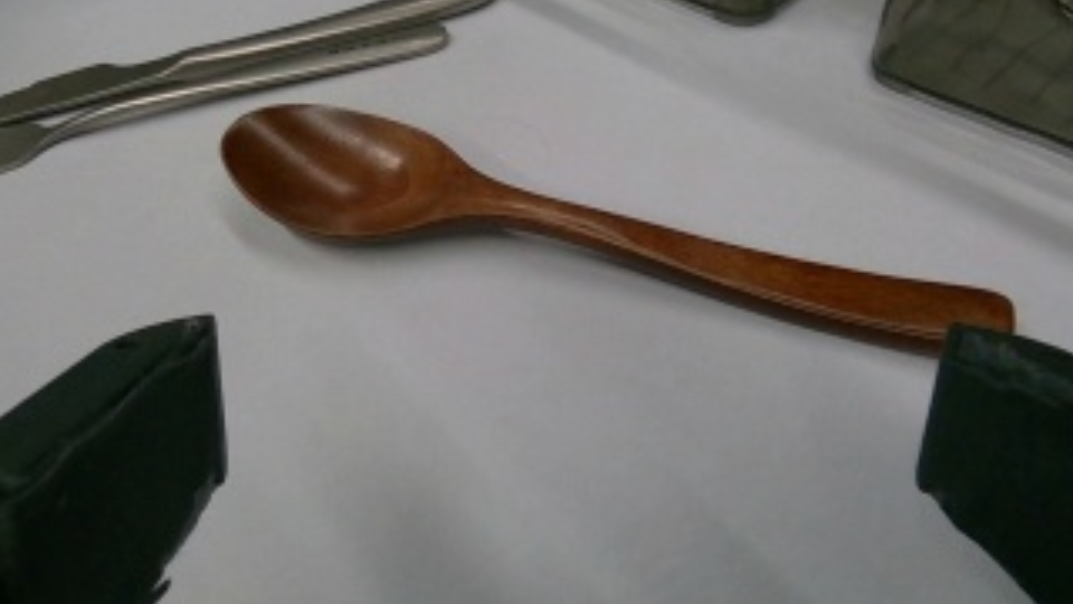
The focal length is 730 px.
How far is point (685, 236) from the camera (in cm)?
15.7
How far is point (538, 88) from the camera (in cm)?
20.8
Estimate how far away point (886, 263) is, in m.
0.15
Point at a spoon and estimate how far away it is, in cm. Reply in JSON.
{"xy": [347, 176], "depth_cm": 17.9}
